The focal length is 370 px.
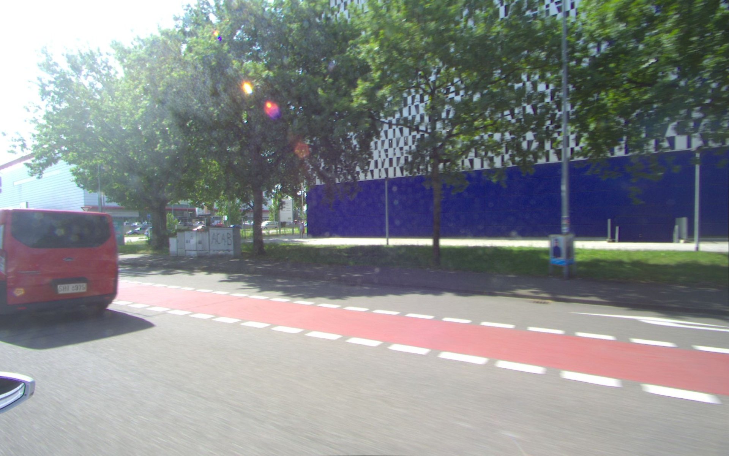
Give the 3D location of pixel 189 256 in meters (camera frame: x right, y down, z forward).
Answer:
(-10.14, 1.21, 21.55)

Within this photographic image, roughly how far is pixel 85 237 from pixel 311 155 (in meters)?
11.9

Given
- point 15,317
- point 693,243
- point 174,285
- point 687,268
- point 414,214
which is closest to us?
point 15,317

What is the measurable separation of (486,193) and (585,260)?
1329cm

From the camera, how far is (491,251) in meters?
17.8

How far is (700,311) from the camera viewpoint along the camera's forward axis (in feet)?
23.9

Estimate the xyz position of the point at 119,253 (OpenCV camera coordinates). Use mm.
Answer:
(-4848, 347, 7351)

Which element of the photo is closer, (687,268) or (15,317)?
(15,317)

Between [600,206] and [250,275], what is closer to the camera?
[250,275]

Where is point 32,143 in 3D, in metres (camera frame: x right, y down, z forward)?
(-19.73, -5.21, 22.15)

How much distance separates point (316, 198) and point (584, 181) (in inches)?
870

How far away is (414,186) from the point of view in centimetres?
2996

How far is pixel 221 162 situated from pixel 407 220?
48.9 feet

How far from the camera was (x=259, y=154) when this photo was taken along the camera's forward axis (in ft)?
63.3

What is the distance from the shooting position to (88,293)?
22.1 feet

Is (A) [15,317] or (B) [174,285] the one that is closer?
(A) [15,317]

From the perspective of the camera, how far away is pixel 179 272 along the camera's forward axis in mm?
14870

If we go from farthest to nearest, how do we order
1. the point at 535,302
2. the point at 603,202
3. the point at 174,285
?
the point at 603,202
the point at 174,285
the point at 535,302

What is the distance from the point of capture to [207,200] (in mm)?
40612

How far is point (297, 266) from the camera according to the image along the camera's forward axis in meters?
15.8

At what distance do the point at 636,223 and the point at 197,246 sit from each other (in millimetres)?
25826

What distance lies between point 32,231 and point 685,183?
2814 cm

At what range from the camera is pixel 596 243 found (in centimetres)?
2063
